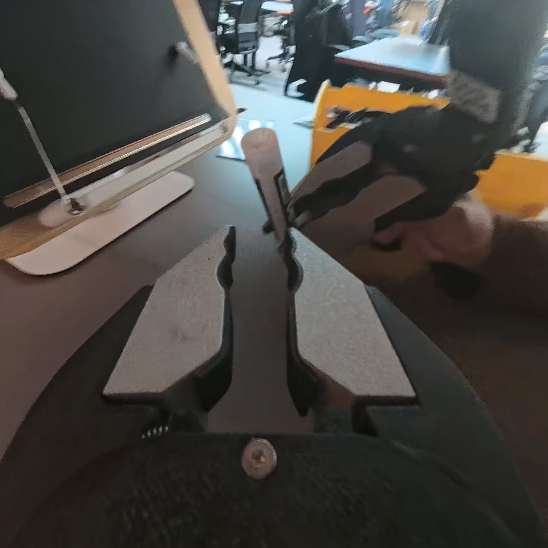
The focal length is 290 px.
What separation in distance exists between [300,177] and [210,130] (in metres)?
0.182

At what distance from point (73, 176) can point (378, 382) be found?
23.4cm

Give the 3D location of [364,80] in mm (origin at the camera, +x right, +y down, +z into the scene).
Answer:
(640, -1378, 2001)

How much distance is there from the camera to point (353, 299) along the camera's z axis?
0.299 feet

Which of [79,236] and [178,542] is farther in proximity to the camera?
[79,236]

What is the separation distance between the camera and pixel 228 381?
0.259 feet

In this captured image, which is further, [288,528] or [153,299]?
[153,299]

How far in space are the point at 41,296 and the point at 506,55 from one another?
360mm

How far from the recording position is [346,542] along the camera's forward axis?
44mm

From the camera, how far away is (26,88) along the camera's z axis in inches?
7.03

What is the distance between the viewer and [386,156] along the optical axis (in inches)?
8.42

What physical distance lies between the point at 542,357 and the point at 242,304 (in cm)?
26.1

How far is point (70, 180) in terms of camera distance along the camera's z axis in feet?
0.648

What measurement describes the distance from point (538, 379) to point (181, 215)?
1.221 ft

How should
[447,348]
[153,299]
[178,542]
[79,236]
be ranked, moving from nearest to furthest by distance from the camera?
[178,542]
[153,299]
[447,348]
[79,236]

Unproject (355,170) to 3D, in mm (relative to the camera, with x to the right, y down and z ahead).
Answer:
(57, -75, 206)

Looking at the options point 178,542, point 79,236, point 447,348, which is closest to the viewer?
point 178,542

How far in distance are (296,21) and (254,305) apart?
86.33 inches

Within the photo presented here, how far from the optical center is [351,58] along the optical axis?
4.699 ft

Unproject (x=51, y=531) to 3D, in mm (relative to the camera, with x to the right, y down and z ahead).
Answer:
(-32, 37, 43)

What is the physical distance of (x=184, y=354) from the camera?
73 mm

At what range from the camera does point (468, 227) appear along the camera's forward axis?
10.21 inches
